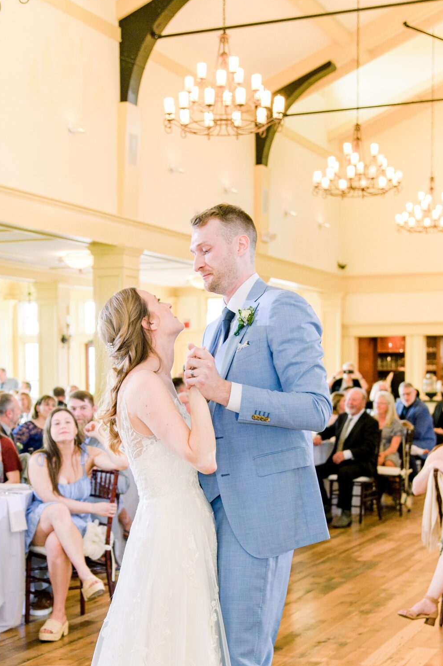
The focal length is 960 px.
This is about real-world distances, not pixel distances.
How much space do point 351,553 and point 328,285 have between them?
10749 mm

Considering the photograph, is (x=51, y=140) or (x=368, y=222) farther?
(x=368, y=222)

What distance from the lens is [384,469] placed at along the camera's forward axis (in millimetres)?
10523

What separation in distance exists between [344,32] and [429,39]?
2.87 metres

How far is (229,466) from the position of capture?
261 centimetres

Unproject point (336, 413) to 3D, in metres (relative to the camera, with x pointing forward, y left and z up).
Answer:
(10.81, -1.28, -0.90)

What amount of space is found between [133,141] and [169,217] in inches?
54.7

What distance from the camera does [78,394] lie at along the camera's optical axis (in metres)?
6.62

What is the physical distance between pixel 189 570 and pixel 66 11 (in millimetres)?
8771

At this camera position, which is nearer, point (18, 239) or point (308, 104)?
point (18, 239)

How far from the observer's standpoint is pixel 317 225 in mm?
17882

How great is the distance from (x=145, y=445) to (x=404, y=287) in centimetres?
1627

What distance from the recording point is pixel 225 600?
8.51 ft

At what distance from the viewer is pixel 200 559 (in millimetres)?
2633

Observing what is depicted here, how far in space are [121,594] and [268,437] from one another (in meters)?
0.63

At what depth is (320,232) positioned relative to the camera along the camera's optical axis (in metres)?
18.0

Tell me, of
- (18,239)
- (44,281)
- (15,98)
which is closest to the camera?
(15,98)

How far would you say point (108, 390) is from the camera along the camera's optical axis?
282 cm

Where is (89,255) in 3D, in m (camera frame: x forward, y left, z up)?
(12.02, 1.64, 0.95)

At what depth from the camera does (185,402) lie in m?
2.68

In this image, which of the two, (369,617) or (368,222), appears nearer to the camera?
(369,617)

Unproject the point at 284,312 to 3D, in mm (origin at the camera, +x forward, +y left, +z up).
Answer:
(2596, -166, 54)

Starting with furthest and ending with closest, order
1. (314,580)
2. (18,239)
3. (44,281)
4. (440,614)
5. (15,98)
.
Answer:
1. (44,281)
2. (18,239)
3. (15,98)
4. (314,580)
5. (440,614)
